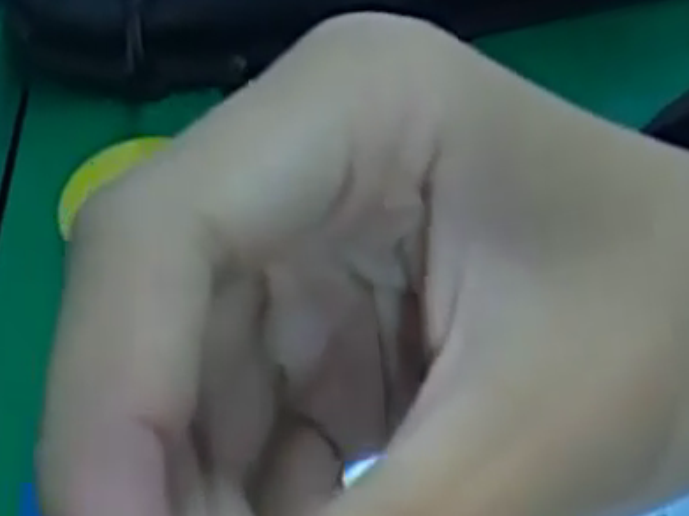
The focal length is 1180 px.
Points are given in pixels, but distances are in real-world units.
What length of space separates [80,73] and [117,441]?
0.36m

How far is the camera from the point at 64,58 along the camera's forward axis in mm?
449

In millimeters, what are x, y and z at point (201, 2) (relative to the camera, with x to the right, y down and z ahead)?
(-54, -96, 440)

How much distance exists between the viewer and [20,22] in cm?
44.3

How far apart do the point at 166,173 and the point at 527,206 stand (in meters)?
0.05

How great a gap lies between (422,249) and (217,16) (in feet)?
1.01

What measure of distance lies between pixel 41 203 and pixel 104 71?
57 millimetres

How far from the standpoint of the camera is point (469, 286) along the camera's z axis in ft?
0.49

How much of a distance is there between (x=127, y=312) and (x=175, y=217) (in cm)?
1.2

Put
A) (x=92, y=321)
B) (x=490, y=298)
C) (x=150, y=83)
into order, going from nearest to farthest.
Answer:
1. (x=92, y=321)
2. (x=490, y=298)
3. (x=150, y=83)

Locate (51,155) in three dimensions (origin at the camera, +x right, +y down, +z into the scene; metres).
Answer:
(-0.114, -0.040, 0.459)

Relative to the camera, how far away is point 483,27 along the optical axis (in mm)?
462

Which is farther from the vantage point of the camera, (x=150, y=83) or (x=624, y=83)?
(x=624, y=83)

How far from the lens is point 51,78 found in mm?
457

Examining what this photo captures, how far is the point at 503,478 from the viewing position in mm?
136

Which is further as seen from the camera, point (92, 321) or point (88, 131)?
point (88, 131)

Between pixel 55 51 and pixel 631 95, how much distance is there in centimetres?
23.8

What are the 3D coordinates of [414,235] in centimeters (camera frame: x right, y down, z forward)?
(0.9, -0.3, 15.2)

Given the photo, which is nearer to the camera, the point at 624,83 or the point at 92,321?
the point at 92,321

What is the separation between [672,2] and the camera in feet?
1.57

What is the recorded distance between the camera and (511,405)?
141 mm

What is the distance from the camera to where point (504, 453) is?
0.452 feet

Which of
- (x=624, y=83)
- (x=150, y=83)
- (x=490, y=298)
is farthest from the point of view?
(x=624, y=83)
